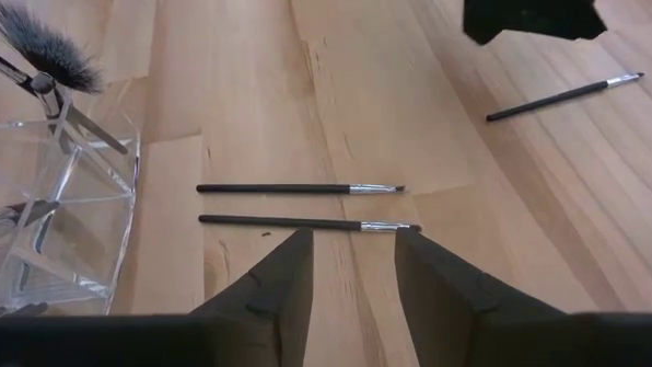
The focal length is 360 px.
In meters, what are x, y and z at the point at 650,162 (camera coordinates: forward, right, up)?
(0.246, 0.225, 0.014)

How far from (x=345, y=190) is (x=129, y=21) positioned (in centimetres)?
29.1

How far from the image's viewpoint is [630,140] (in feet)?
0.840

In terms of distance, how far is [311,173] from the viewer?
250 millimetres

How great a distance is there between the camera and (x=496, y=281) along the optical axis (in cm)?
7.3

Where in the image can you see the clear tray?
(54,217)

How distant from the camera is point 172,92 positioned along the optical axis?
0.298 m

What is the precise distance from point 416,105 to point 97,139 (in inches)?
9.81

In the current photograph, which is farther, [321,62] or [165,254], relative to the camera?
[321,62]

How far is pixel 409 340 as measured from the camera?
0.193 meters

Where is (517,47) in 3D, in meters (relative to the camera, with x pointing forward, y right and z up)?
(0.312, 0.169, 0.120)

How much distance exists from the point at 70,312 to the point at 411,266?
213 millimetres

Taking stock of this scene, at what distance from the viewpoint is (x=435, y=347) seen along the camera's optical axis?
7.8cm

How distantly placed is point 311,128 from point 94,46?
236 mm

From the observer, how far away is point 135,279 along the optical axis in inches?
8.47

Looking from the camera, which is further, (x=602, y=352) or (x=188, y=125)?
(x=188, y=125)

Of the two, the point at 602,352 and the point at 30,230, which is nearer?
the point at 602,352

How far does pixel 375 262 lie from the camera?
21.6cm
